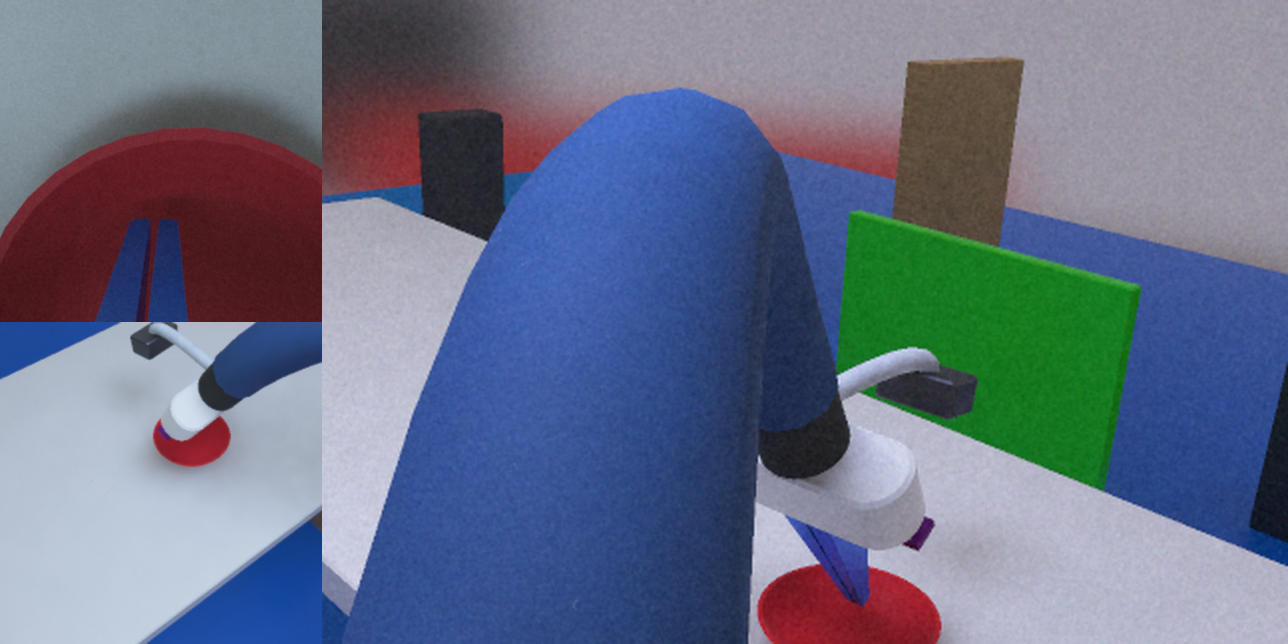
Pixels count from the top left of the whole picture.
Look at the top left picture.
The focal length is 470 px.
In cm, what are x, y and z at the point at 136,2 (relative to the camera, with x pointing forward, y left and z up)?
(13.3, 0.7, 4.5)

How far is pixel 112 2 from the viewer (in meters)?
0.134

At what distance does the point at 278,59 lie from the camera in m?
0.133

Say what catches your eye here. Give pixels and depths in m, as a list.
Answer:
- bowl (241, 257): 0.138 m

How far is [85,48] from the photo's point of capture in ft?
0.446

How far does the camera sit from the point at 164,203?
0.447ft

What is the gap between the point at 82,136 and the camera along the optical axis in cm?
14.0

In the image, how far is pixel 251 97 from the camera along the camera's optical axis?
0.135m

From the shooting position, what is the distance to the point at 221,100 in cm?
13.6

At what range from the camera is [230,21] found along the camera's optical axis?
0.132 m

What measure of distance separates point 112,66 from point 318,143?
0.209ft

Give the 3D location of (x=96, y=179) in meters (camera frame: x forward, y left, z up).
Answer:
(0.125, 0.017, -0.005)
